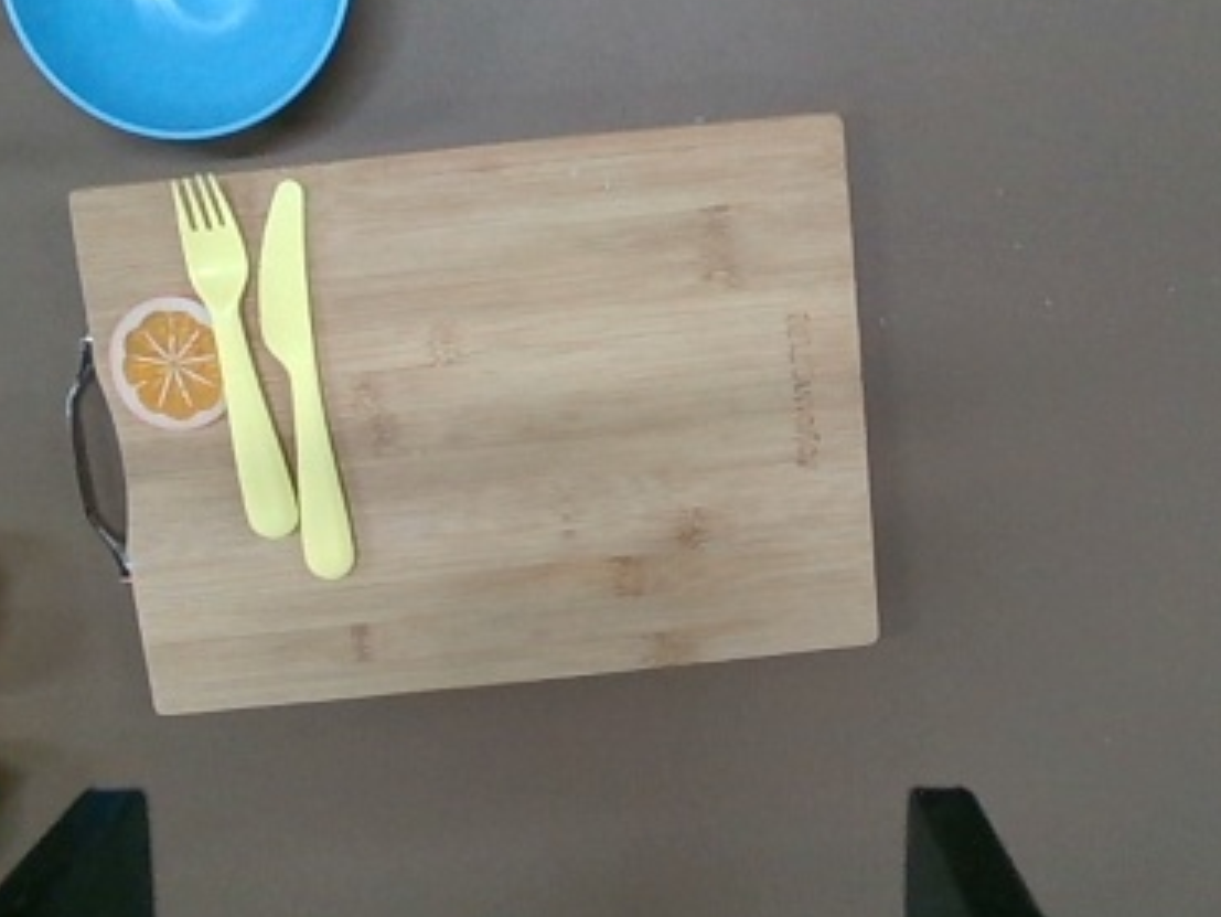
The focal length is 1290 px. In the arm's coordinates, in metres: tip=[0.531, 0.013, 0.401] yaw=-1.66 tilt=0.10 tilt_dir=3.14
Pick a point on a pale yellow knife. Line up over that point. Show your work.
Pale yellow knife: at (282, 269)
Spot straight below the gripper: (581, 306)
Gap right in the image: about -0.126 m
Gap up in the image: about 0.019 m
Image right, in the arm's axes = (cos(yaw), sin(yaw)) = (cos(-1.66), sin(-1.66)) = (-0.089, -0.996)
Image up, in the arm's axes = (-sin(yaw), cos(yaw)) = (0.996, -0.089)
Move = gap right * image right + gap up * image up = -0.126 * (-0.089, -0.996) + 0.019 * (0.996, -0.089) = (0.030, 0.124) m
New position = tip + move = (0.531, 0.013) + (0.030, 0.124) = (0.561, 0.137) m
Length of the move = sqrt(0.030^2 + 0.124^2) = 0.128 m
Lined up before moving (within 0.02 m)? 0.128 >= 0.02, so no
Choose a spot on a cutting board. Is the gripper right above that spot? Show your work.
Cutting board: at (590, 336)
Spot straight below the gripper: (581, 306)
Gap right in the image: about 0.003 m
Gap up in the image: about -0.013 m
Image right, in the arm's axes = (cos(yaw), sin(yaw)) = (cos(-1.66), sin(-1.66)) = (-0.089, -0.996)
Image up, in the arm's axes = (-sin(yaw), cos(yaw)) = (0.996, -0.089)
Move = gap right * image right + gap up * image up = 0.003 * (-0.089, -0.996) + (-0.013) * (0.996, -0.089) = (-0.013, -0.002) m
New position = tip + move = (0.531, 0.013) + (-0.013, -0.002) = (0.518, 0.011) m
Length of the move = sqrt((-0.013)^2 + (-0.002)^2) = 0.013 m
Lined up (within 0.02 m)? 0.013 < 0.02, so yes
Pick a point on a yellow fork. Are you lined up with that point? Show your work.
Yellow fork: at (216, 253)
Spot straight below the gripper: (581, 306)
Gap right in the image: about -0.153 m
Gap up in the image: about 0.026 m
Image right, in the arm's axes = (cos(yaw), sin(yaw)) = (cos(-1.66), sin(-1.66)) = (-0.089, -0.996)
Image up, in the arm's axes = (-sin(yaw), cos(yaw)) = (0.996, -0.089)
Move = gap right * image right + gap up * image up = -0.153 * (-0.089, -0.996) + 0.026 * (0.996, -0.089) = (0.040, 0.150) m
New position = tip + move = (0.531, 0.013) + (0.040, 0.150) = (0.571, 0.163) m
Length of the move = sqrt(0.040^2 + 0.150^2) = 0.155 m
Lined up (within 0.02 m)? 0.155 >= 0.02, so no
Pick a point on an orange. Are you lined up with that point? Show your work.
Orange: at (163, 352)
Spot straight below the gripper: (581, 306)
Gap right in the image: about -0.178 m
Gap up in the image: about -0.015 m
Image right, in the arm's axes = (cos(yaw), sin(yaw)) = (cos(-1.66), sin(-1.66)) = (-0.089, -0.996)
Image up, in the arm's axes = (-sin(yaw), cos(yaw)) = (0.996, -0.089)
Move = gap right * image right + gap up * image up = -0.178 * (-0.089, -0.996) + (-0.015) * (0.996, -0.089) = (0.001, 0.179) m
New position = tip + move = (0.531, 0.013) + (0.001, 0.179) = (0.532, 0.192) m
Length of the move = sqrt(0.001^2 + 0.179^2) = 0.179 m
Lined up (within 0.02 m)? 0.179 >= 0.02, so no
